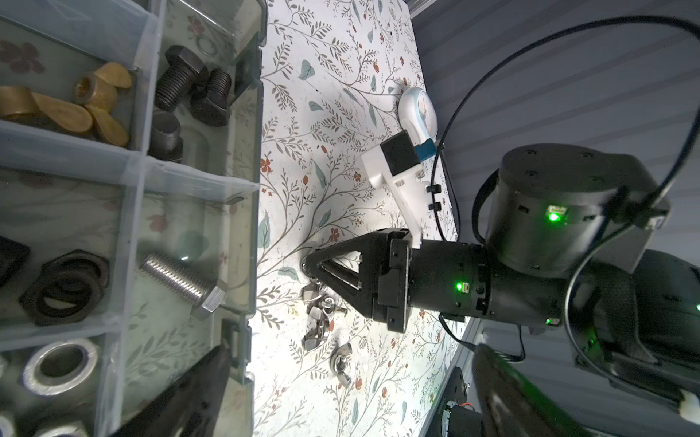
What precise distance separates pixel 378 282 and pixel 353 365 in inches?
5.49

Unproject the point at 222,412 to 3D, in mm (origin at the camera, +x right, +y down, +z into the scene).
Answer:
(-91, 129, 175)

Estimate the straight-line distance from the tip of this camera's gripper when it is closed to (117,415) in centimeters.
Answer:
9.4

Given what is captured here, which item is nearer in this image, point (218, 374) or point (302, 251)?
point (218, 374)

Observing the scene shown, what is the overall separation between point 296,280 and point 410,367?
0.250 metres

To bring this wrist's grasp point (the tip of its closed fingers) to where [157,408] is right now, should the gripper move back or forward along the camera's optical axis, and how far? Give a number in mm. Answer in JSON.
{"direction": "back", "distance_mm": 30}

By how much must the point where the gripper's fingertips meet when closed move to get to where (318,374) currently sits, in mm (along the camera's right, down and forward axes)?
(-31, 96, 154)

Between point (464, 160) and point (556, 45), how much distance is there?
0.245 metres

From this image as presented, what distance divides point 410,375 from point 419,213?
0.265m

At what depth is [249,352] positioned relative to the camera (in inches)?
6.04

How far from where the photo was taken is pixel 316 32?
312 mm

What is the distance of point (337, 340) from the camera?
27.2 cm

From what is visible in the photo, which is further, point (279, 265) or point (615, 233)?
point (279, 265)

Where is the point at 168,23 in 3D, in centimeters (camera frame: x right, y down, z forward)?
(-13.6, -13.7, 18.4)

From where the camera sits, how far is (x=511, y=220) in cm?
14.9

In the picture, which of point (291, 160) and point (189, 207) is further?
point (291, 160)

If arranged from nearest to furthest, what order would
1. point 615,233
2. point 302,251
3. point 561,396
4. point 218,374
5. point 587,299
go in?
point 218,374, point 615,233, point 587,299, point 302,251, point 561,396

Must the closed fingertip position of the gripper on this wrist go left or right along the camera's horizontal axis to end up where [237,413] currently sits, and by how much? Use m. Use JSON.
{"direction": "left", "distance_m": 0.071}

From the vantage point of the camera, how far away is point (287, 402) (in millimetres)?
219

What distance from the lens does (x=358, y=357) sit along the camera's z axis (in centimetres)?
29.5

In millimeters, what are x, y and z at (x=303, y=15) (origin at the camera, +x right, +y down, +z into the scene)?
(-56, -231, 298)

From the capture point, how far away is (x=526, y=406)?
0.067 metres

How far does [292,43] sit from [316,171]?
5.41 inches

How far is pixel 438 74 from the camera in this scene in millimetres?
594

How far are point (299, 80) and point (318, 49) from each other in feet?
0.214

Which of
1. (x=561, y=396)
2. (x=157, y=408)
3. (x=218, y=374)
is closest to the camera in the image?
(x=157, y=408)

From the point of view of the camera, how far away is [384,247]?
0.664 feet
